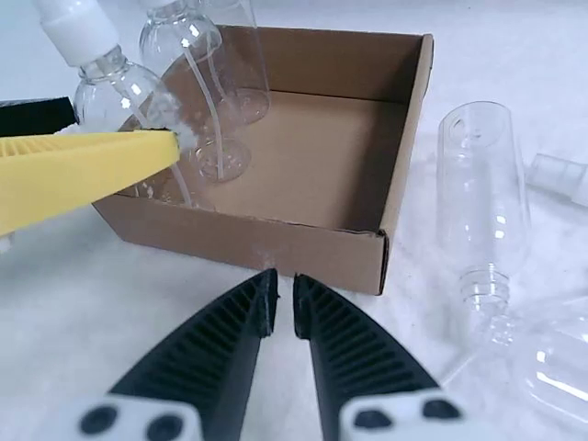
- How far is pixel (441, 80) from where the picture was taken? Report lengths in cm.
= 35.1
- Work out how far pixel (385, 81) is from the camera's viewpoint. Report lengths in cm.
= 33.0
- Tell me how far into the scene pixel (164, 288) sits, measured from the camera. Report lengths in cm.
= 25.0
- What's the range from the camera to pixel (279, 45)? Report lengths in cm.
= 33.4
- Pixel (385, 81) and pixel (164, 288): distance? Report lengths in cm.
= 22.7
